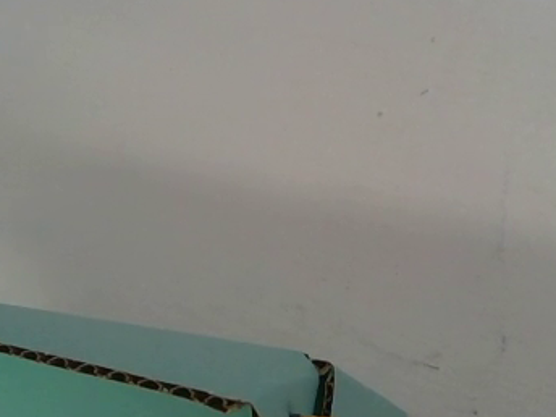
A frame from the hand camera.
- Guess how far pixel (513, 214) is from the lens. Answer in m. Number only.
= 0.213
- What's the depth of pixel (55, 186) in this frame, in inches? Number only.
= 10.9
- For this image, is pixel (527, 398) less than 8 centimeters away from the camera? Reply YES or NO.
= NO
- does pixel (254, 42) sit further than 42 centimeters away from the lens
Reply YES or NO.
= NO
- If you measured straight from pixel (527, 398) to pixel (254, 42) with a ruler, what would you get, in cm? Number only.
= 18.1
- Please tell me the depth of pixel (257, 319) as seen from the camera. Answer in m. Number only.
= 0.223
